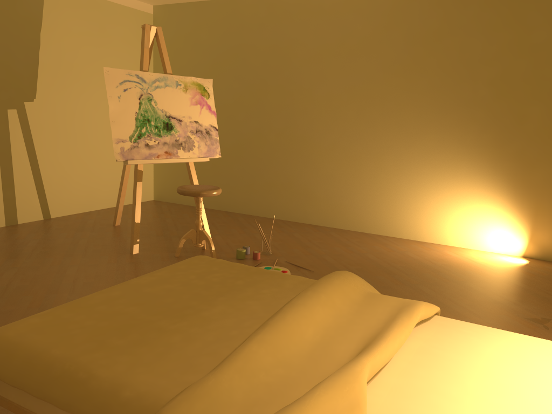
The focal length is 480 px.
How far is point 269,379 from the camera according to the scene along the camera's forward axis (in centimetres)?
126

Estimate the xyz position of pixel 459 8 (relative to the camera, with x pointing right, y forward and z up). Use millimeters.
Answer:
(1616, 4209, 1749)

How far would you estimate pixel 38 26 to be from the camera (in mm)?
4549

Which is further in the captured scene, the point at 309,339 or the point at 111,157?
the point at 111,157

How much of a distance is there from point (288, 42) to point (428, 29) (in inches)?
56.5

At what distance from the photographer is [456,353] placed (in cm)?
154

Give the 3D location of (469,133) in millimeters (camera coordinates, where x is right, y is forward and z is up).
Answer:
(1748, 4311, 664)

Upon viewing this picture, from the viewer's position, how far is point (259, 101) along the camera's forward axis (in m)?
5.29

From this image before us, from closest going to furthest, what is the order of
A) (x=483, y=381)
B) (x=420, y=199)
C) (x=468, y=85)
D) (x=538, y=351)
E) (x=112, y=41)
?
(x=483, y=381) → (x=538, y=351) → (x=468, y=85) → (x=420, y=199) → (x=112, y=41)

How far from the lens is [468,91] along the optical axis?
4.27 meters

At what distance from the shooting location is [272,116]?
5.24 metres

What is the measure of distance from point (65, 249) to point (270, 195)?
7.52 feet

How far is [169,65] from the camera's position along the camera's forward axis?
4084 millimetres

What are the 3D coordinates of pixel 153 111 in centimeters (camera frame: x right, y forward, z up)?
(-100, 392, 79)

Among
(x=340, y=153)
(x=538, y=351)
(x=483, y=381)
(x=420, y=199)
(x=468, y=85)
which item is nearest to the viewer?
(x=483, y=381)

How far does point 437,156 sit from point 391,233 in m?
0.87

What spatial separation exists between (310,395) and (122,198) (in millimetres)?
3940

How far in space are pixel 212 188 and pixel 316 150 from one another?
1.62 metres

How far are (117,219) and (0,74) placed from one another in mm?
1649

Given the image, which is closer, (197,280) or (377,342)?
(377,342)

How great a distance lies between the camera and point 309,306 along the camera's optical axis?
5.32 feet

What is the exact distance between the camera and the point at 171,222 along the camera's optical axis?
16.4 ft

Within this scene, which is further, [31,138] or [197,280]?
[31,138]
